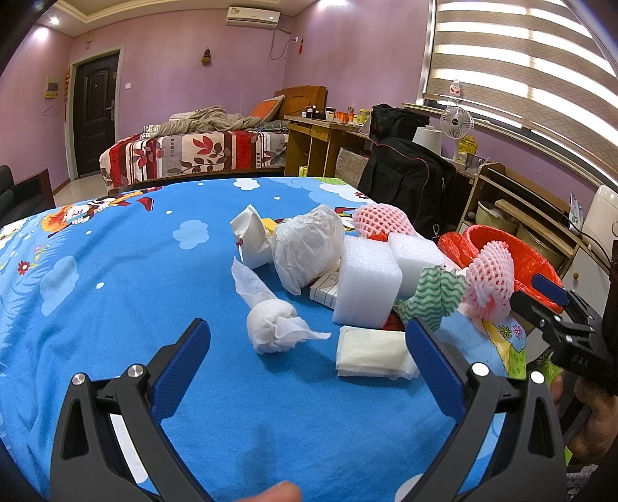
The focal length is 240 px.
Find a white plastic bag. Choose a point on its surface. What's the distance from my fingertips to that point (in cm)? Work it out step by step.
Where the fingertips would meet: pixel (307, 316), depth ≈ 13.1 cm
White plastic bag: pixel (308, 243), depth ≈ 22.3 cm
Forward = object depth - fingertip depth = 22.3 - 13.1 = 9.2 cm
Right of the fingertips ≈ 0.1 cm
Down from the fingertips ≈ -4.5 cm
Distance = √(forward² + right² + down²) = √(9.2² + 0.1² + (-4.5)²) = 10.2 cm
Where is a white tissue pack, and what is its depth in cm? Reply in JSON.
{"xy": [365, 353], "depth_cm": 16.7}
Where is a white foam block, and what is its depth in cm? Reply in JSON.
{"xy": [370, 274], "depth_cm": 19.3}
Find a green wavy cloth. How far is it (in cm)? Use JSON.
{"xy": [438, 295], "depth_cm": 18.1}
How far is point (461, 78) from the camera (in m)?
0.88
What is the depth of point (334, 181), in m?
0.61
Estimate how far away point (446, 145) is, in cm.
101.4
